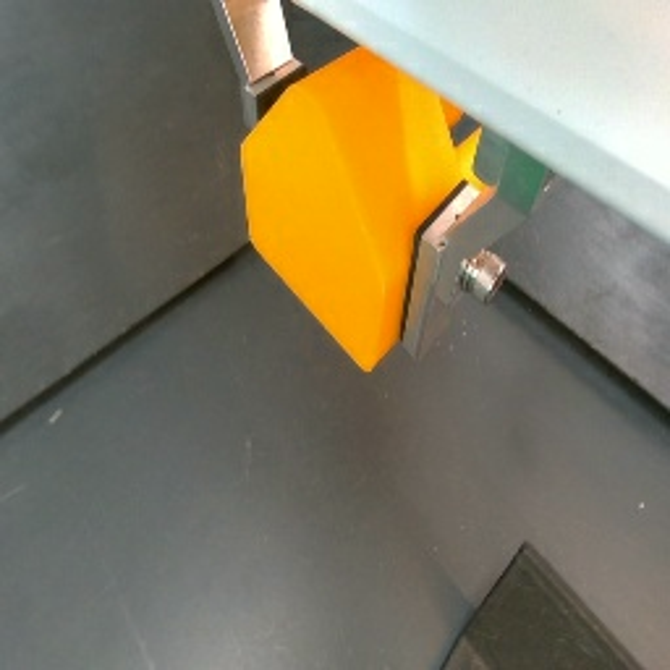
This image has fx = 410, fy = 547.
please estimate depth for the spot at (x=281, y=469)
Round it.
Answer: 21 cm
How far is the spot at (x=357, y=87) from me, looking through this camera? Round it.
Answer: 11 cm
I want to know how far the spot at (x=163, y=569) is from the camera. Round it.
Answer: 19 cm
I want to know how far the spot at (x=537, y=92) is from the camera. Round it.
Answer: 6 cm
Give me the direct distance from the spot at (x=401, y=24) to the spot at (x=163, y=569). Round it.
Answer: 19 cm
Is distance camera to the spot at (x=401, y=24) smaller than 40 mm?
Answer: no
